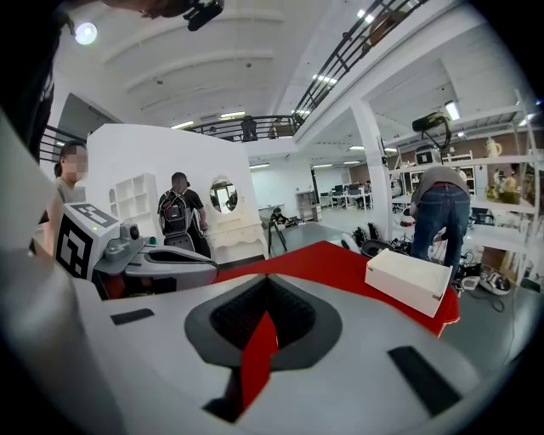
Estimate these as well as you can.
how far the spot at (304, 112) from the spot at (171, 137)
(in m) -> 3.59 m
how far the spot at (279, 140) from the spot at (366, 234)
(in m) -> 3.42 m
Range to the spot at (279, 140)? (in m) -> 3.59 m
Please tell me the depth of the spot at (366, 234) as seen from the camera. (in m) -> 1.63 m
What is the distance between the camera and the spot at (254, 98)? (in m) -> 4.69 m
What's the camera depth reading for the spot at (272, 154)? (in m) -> 3.65 m
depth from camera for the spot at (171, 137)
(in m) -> 1.71 m
